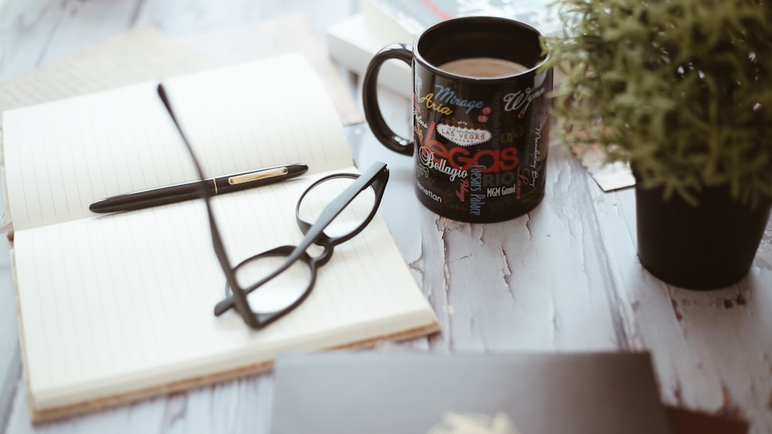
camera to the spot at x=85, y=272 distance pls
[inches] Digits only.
25.7

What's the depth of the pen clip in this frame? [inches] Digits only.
27.9

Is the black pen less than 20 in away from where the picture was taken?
no

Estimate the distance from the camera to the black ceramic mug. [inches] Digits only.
25.4

